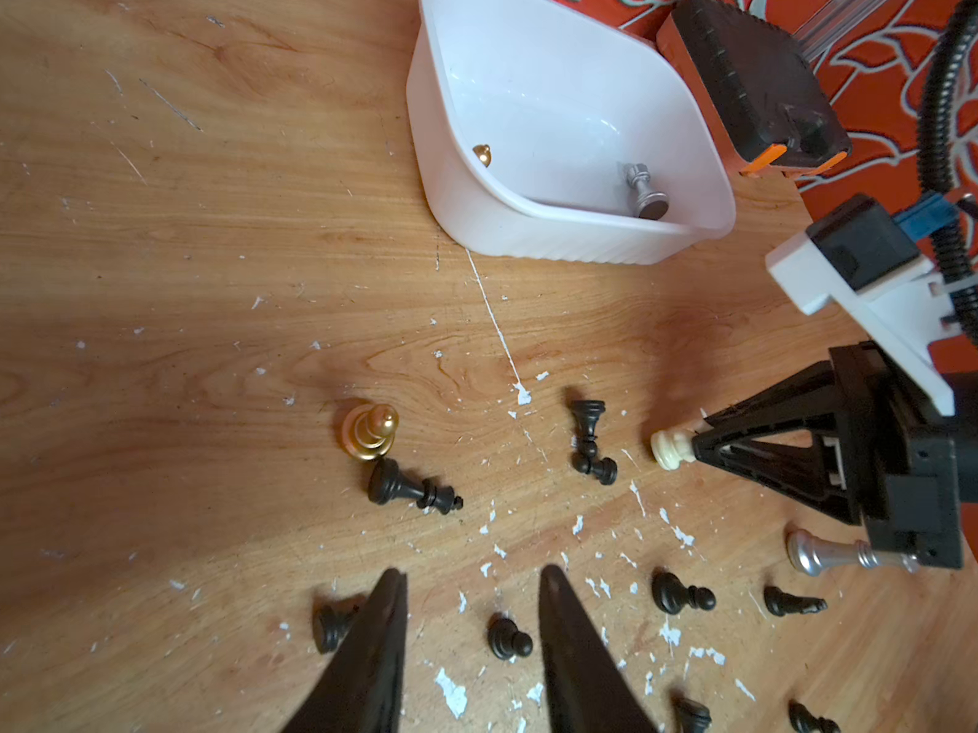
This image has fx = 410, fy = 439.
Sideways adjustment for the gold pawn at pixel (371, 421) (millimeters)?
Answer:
It's 40 millimeters to the left.
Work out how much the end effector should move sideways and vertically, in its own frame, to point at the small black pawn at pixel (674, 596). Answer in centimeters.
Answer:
Shift 11.9 centimeters to the right and 14.1 centimeters down.
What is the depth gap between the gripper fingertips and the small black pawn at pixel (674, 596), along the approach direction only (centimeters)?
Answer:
Looks like 9.3 centimeters.
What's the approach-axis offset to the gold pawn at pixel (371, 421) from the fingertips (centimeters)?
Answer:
7.7 centimeters.
